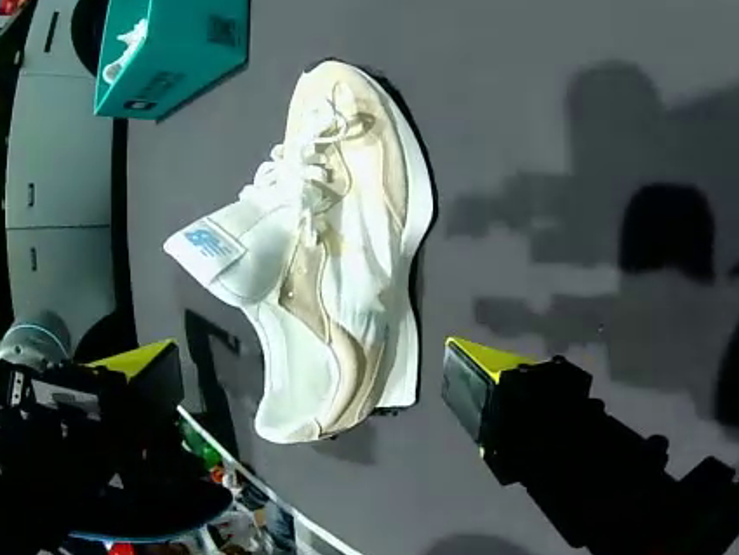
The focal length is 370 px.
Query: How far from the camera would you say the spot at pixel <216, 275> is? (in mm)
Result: 182 millimetres
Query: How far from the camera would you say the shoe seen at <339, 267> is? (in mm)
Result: 230 millimetres
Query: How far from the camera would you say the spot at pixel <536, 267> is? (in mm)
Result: 225 millimetres
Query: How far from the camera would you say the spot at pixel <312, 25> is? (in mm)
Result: 309 millimetres
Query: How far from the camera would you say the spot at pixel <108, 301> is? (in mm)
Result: 2098 millimetres
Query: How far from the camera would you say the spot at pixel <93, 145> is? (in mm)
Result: 1841 millimetres
